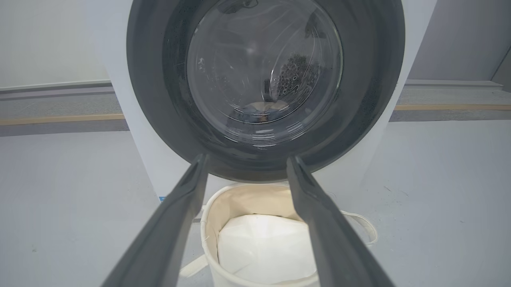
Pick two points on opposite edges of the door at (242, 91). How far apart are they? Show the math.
Actual span: about 46.8 cm
Opposite edges: (134, 91), (393, 91)
Span in the image = 393 - 134 = 259 px
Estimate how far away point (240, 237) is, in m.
0.51
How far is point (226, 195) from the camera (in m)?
0.51
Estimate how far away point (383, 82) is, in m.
0.35
